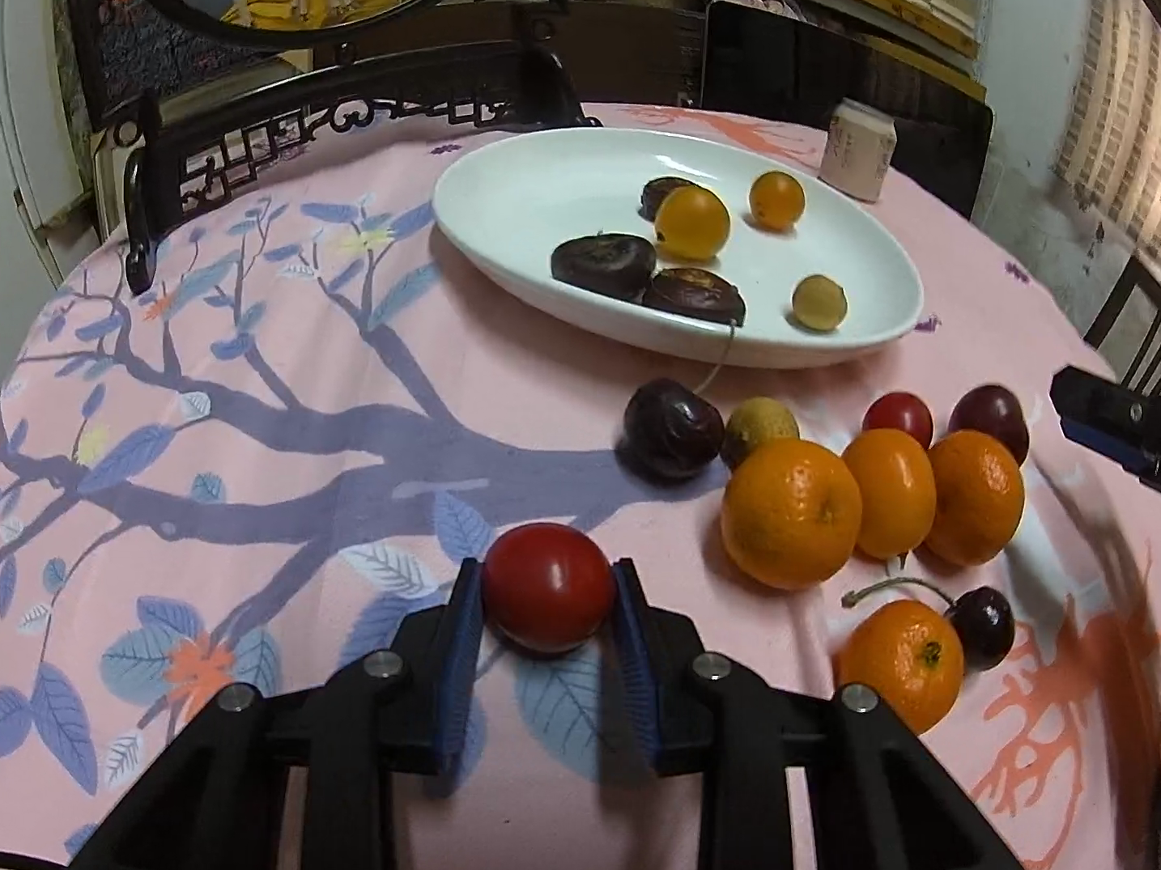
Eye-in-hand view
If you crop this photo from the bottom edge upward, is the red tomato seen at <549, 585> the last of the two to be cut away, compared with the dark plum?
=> no
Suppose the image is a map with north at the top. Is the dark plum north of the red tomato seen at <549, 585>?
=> yes
